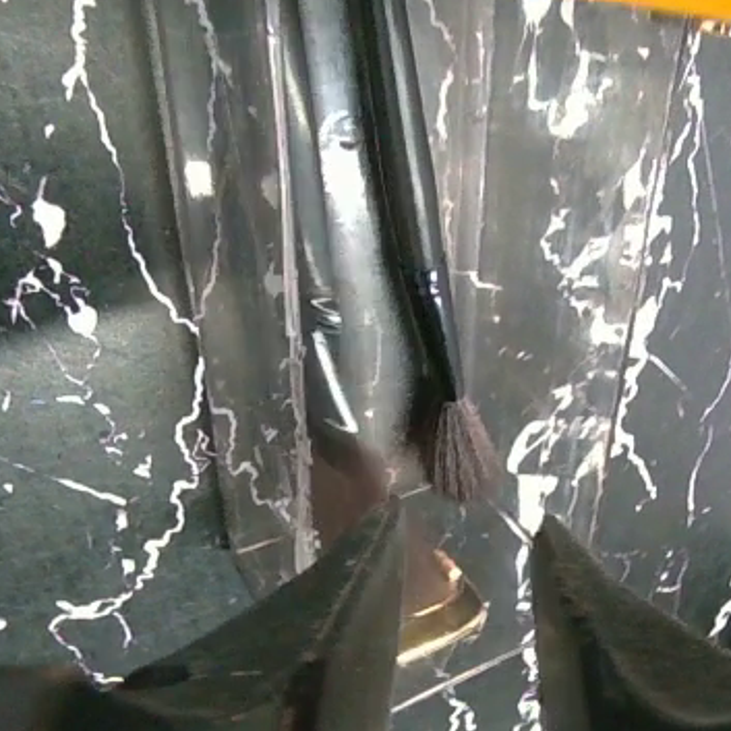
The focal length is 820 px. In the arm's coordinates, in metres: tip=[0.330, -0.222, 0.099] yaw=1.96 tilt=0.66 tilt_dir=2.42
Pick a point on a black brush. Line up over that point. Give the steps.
Black brush: at (444, 427)
Where the gripper would land: (285, 350)
Gap right in the image ≈ 0.034 m
Gap up in the image ≈ -0.027 m
Image right, in the arm's axes = (cos(yaw), sin(yaw)) = (cos(1.96), sin(1.96)) = (-0.379, 0.925)
Image up, in the arm's axes = (-sin(yaw), cos(yaw)) = (-0.925, -0.379)
Move = gap right * image right + gap up * image up = 0.034 * (-0.379, 0.925) + (-0.027) * (-0.925, -0.379) = (0.012, 0.042) m
New position = tip + move = (0.330, -0.222) + (0.012, 0.042) = (0.342, -0.180) m
Length of the move = sqrt(0.012^2 + 0.042^2) = 0.044 m
Lined up before the move (within 0.02 m)? 0.044 >= 0.02, so no
